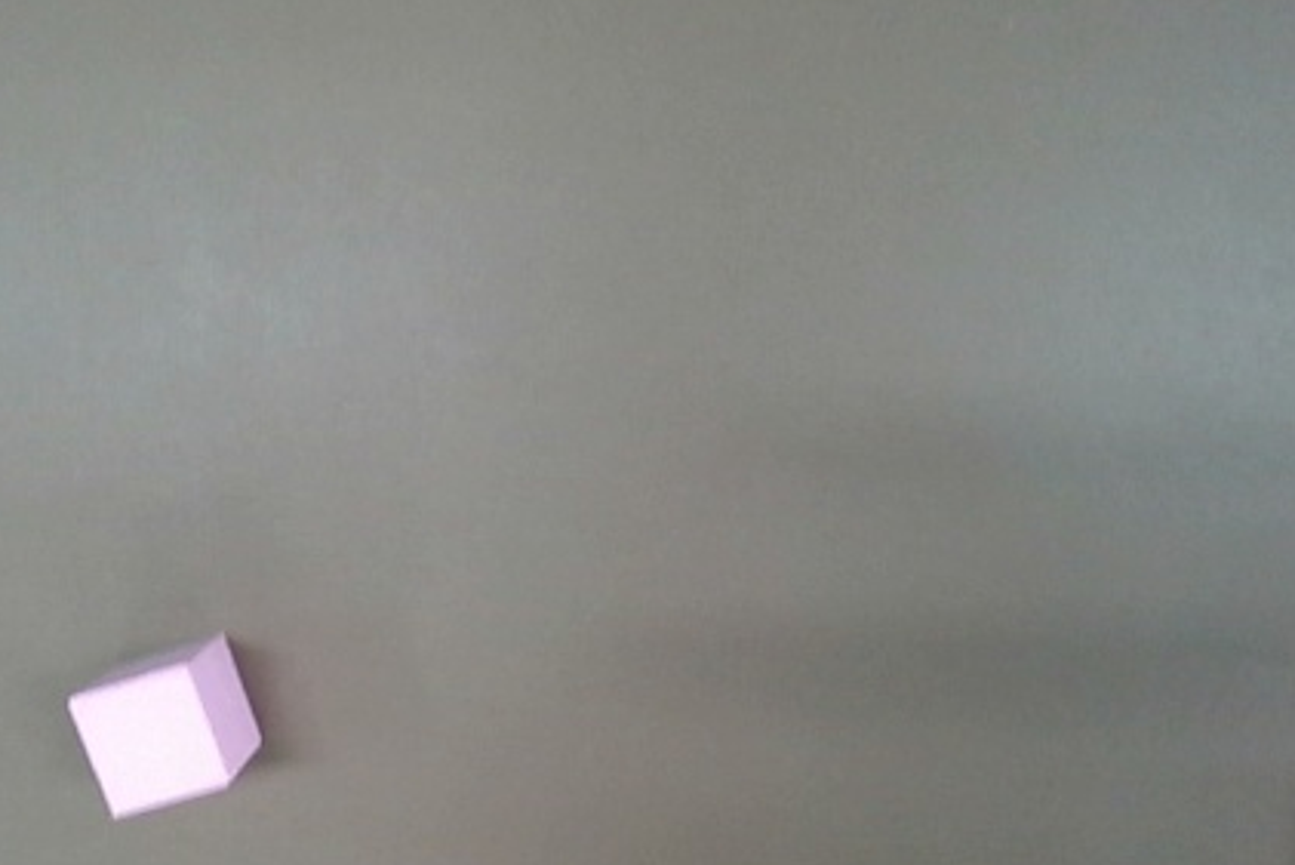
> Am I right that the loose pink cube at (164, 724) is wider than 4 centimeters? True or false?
true
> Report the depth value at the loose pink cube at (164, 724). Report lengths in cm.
55
